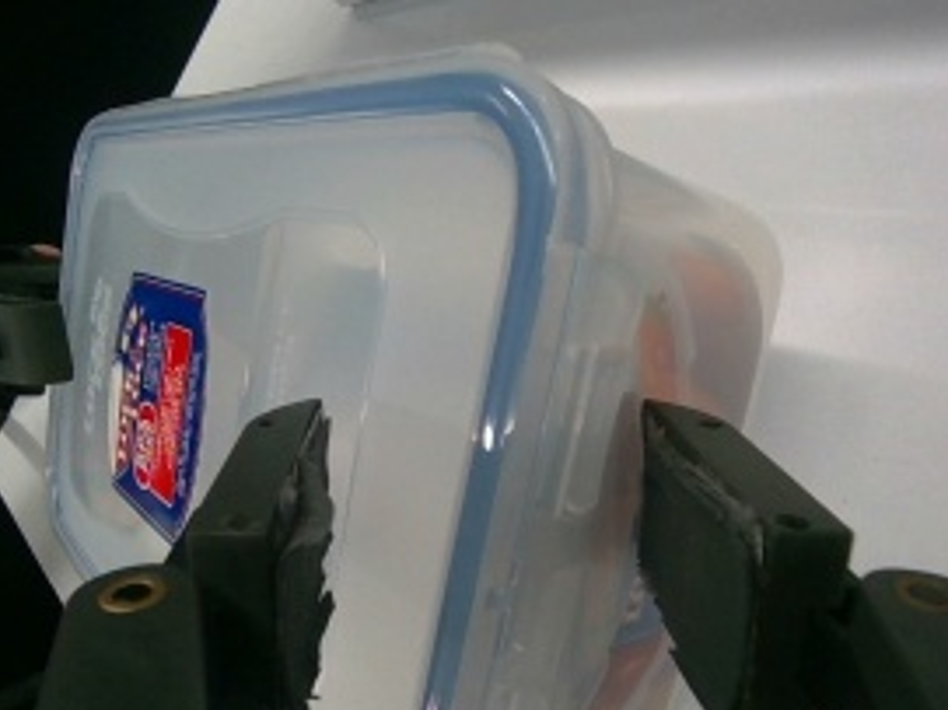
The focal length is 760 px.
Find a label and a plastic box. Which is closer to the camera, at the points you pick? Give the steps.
Label: at (145, 379), depth ≈ 19.0 cm
Plastic box: at (376, 236), depth ≈ 10.6 cm
Depths: 10.6 < 19.0
Closer to the camera: plastic box
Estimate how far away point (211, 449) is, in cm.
16.4
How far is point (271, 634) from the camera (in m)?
0.071
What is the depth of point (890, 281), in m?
0.144
